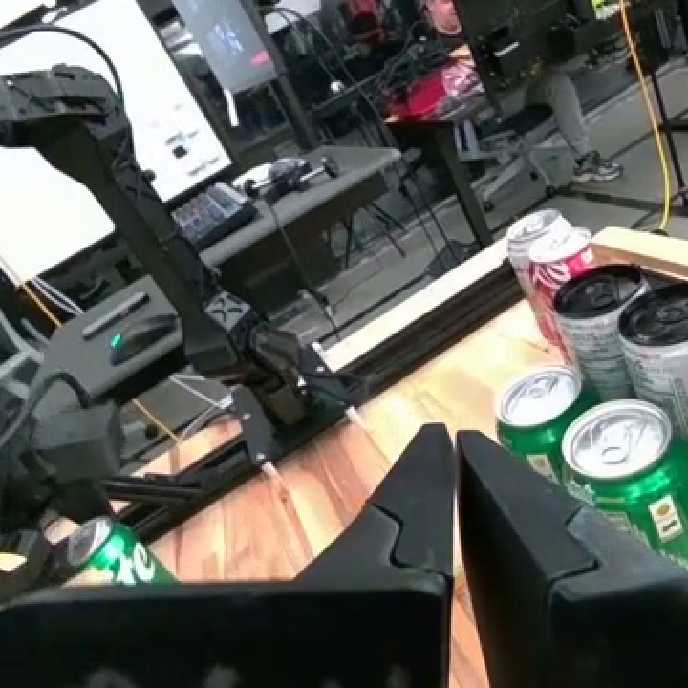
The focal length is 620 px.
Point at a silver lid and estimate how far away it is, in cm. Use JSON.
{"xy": [618, 438], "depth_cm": 30.7}
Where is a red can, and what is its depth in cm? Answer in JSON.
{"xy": [559, 255], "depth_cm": 51.1}
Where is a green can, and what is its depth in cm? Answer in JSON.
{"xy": [545, 398], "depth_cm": 35.7}
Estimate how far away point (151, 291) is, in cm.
133.5
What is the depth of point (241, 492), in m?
0.662
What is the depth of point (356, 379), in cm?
72.5
